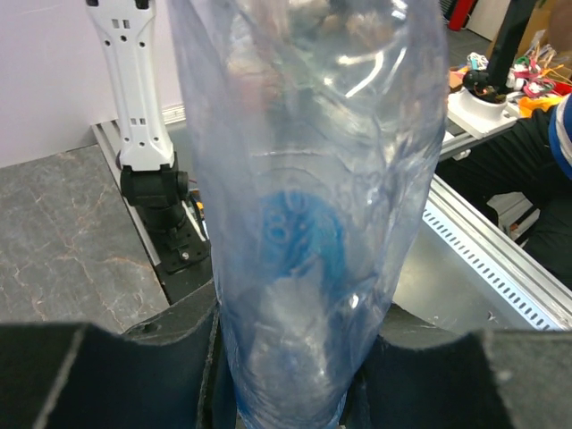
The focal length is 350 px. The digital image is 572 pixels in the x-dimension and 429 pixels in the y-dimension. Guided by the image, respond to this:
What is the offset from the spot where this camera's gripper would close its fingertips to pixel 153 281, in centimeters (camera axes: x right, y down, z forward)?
(-20.4, 8.0, 37.1)

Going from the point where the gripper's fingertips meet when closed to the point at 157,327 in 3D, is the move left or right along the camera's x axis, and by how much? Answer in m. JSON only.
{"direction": "left", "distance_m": 0.027}

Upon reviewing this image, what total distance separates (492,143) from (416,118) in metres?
1.02

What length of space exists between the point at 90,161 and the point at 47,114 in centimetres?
11.5

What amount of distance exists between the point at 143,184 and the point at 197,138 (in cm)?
43.5

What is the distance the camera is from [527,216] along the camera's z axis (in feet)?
3.46

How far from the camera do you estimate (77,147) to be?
28.72 inches

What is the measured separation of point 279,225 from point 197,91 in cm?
2.9

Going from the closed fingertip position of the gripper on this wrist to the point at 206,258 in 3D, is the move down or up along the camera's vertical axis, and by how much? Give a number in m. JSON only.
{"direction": "down", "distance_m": 0.049}

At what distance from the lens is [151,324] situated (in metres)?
0.08

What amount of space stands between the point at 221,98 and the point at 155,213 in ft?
1.66

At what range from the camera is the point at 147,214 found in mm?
537

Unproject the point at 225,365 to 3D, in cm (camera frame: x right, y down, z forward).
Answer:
(-1.6, 3.8, 8.7)

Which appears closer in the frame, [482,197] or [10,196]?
[10,196]

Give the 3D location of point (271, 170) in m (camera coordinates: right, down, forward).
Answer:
(-0.004, -0.008, 0.065)

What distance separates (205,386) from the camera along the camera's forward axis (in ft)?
0.23

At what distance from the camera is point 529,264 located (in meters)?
0.64

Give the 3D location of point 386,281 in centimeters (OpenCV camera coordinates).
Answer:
(2.0, 1.4, 7.5)

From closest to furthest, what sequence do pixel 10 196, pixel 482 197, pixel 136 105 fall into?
1. pixel 136 105
2. pixel 10 196
3. pixel 482 197

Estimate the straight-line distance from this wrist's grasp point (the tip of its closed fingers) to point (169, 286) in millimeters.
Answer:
418

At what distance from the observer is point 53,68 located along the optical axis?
60.3 cm

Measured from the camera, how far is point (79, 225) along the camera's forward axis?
566 mm

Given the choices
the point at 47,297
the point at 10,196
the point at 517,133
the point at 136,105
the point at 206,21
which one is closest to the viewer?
the point at 206,21

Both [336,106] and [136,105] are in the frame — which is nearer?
[336,106]

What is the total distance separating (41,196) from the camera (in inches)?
23.34

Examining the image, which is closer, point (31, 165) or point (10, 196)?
point (10, 196)

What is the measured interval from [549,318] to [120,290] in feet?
2.23
